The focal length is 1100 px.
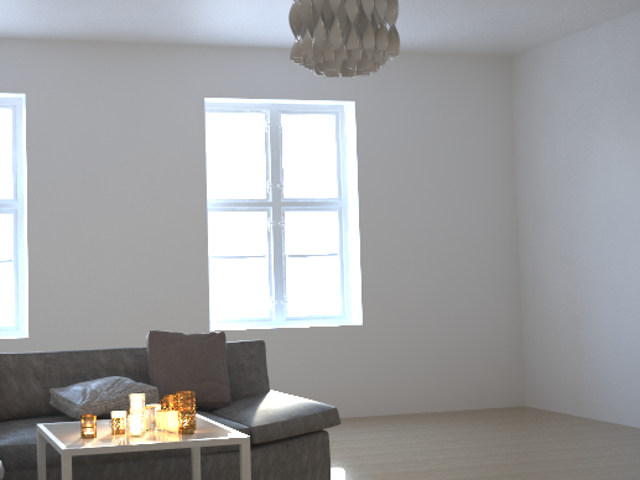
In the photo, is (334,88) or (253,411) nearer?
(253,411)

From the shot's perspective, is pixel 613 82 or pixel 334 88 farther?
pixel 334 88

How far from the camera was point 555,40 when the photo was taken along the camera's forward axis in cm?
838

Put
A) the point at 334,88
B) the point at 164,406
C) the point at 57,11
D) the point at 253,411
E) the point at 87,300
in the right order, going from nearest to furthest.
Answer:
the point at 164,406 < the point at 253,411 < the point at 57,11 < the point at 87,300 < the point at 334,88

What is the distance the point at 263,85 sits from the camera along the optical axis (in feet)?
26.9

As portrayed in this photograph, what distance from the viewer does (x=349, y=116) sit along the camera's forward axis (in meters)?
8.57

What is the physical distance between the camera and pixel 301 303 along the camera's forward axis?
8.51 m

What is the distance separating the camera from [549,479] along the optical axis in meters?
5.81

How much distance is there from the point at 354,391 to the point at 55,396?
365cm

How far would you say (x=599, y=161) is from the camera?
795 centimetres

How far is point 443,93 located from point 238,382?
393cm

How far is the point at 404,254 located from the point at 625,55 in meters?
2.18

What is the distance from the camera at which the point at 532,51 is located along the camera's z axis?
8693 millimetres

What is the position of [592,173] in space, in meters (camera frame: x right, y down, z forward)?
(1.93, -0.48, 8.03)

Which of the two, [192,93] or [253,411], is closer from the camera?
[253,411]

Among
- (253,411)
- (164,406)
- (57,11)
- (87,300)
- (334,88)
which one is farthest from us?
(334,88)

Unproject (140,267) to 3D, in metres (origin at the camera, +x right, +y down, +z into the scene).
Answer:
(-1.29, 0.20, 7.80)

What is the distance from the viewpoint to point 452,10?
7275 millimetres

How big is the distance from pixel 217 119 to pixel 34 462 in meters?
4.30

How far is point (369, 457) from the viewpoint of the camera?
6.55m

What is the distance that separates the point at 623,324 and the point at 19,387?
4.34m

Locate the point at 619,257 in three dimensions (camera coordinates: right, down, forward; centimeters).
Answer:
(204, 12, 777)

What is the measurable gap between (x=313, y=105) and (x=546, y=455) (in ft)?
11.0
